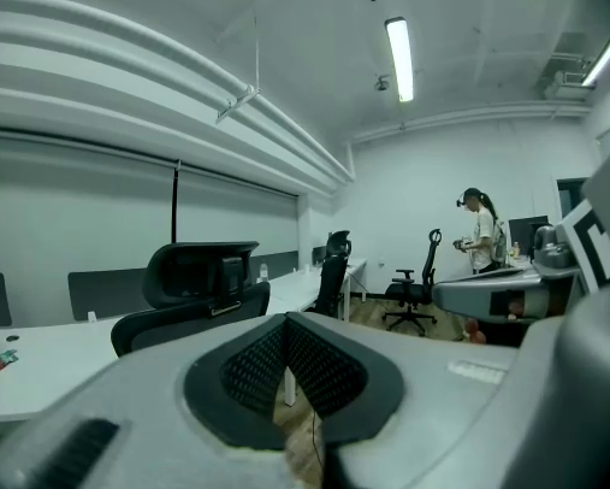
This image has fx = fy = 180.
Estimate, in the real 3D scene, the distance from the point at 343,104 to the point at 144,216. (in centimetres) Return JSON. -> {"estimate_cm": 291.1}
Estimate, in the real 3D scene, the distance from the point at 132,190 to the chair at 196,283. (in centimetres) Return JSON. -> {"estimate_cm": 108.4}
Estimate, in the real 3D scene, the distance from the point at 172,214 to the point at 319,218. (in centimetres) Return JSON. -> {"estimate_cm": 208.7}
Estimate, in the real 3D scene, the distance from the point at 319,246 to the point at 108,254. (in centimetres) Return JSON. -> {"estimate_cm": 245.8}
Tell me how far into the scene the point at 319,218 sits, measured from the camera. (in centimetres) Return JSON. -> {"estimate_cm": 281.5}
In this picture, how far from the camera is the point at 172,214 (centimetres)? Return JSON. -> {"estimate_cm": 112.5}
